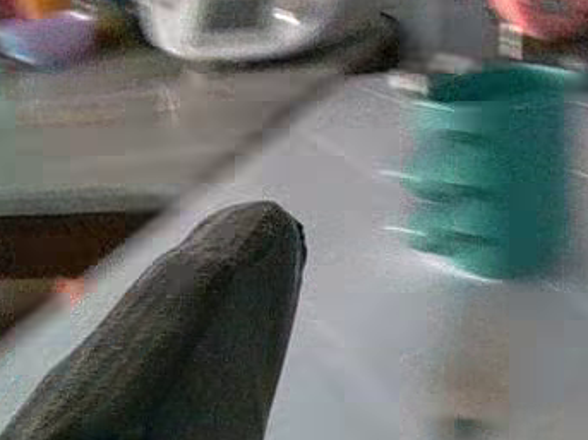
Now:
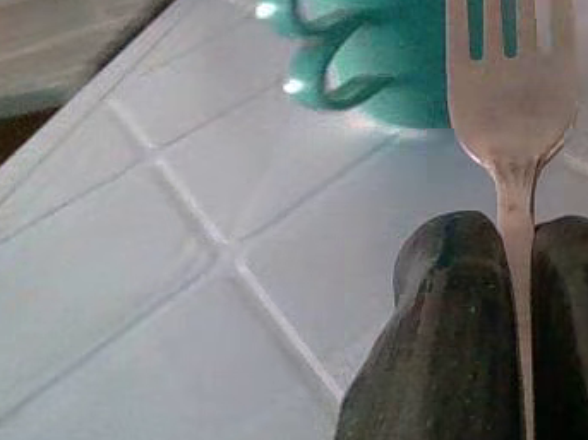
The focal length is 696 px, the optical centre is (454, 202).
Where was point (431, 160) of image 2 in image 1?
[509, 305]
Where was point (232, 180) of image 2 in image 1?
[341, 296]
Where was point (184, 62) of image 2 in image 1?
[290, 193]
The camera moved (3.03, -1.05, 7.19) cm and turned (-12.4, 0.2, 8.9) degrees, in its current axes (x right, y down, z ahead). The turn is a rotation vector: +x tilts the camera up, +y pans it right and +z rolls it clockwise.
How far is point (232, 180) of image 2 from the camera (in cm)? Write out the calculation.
Match in image 1: (341, 296)
Lens distortion: small
With the camera's turn undone = (341, 296) rotated by (12.4, -0.2, -8.9) degrees = (344, 162)
Disparity in x = 344 - 232 = 112 px
Pixels from centre = 344 - 454 = -110 px
Depth = (focal length · move right - pixels from centre · move ahead) / disparity = (696 · 3.03 - (-110) · 7.19) / 112 = (2108.88 - (-790.9)) / 112 = 2899.78 / 112 = 25.9 cm
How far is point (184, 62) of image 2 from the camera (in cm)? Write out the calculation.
Match in image 1: (290, 193)
Lens distortion: small
With the camera's turn undone = (290, 193) rotated by (12.4, -0.2, -8.9) degrees = (272, 67)
Disparity in x = 272 - 184 = 88 px
Pixels from centre = 272 - 454 = -182 px
Depth = (focal length · move right - pixels from centre · move ahead) / disparity = (696 · 3.03 - (-182) · 7.19) / 88 = (2108.88 - (-1308.58)) / 88 = 3417.46 / 88 = 38.8 cm
